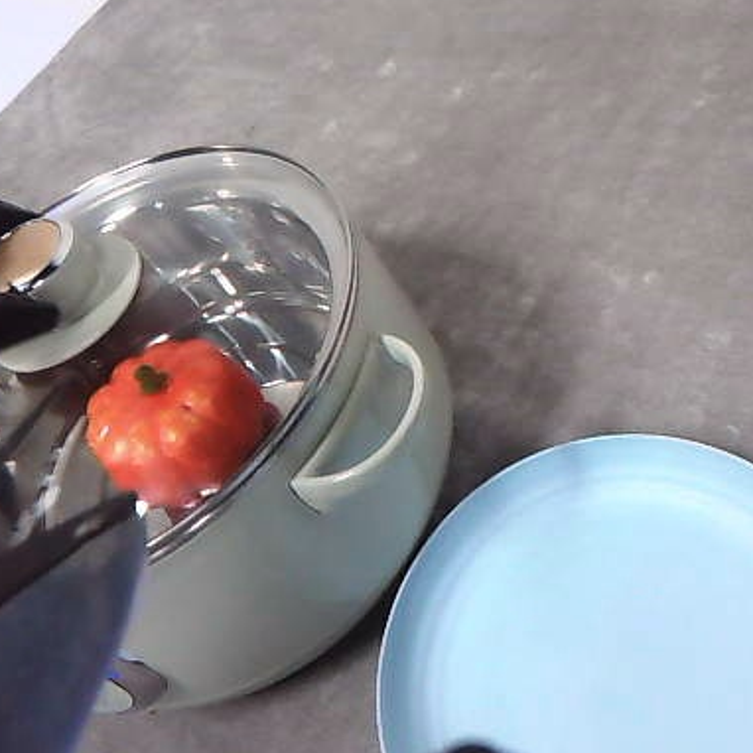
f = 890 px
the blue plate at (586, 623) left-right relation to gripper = Right.
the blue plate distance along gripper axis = 19cm.
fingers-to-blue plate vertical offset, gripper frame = 18cm down.
